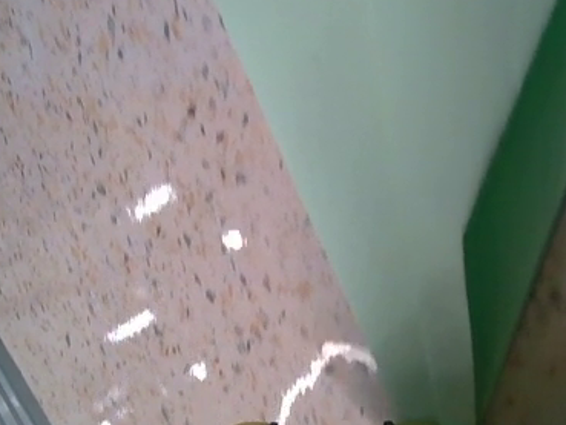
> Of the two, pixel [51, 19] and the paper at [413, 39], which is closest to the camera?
The paper at [413, 39] is nearer.
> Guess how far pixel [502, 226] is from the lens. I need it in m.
Pixel [502, 226] sits about 0.070m away.
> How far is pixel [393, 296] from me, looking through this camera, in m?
Estimated at 0.087m.
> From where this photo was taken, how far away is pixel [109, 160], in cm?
Estimated at 14.5cm.
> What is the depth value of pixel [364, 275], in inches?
Roughly 3.6in from the viewpoint.
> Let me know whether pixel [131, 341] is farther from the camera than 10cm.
Yes.
